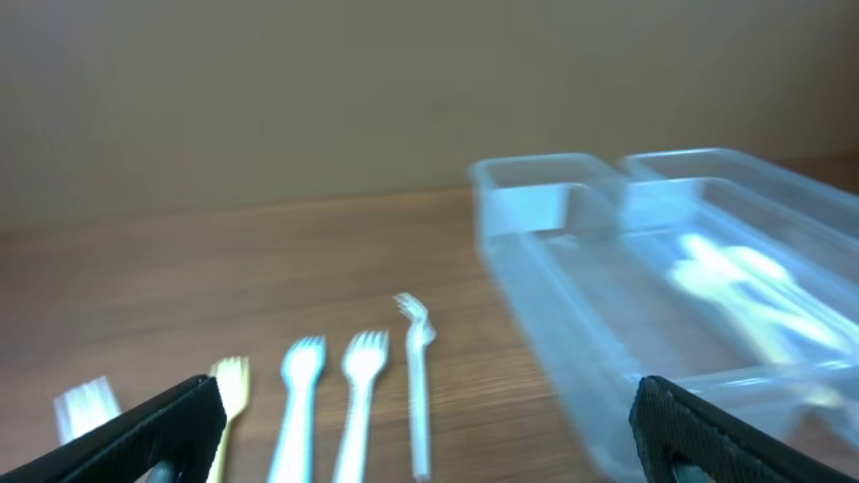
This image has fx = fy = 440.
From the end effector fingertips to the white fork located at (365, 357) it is 10.3 inches.
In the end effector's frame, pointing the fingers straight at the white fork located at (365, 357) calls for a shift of 2.0 inches left and 6.3 inches down.
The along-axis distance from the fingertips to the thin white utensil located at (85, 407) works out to 6.2 inches.
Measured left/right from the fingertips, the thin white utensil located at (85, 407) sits 9.8 inches left.
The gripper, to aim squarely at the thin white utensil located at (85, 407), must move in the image down.
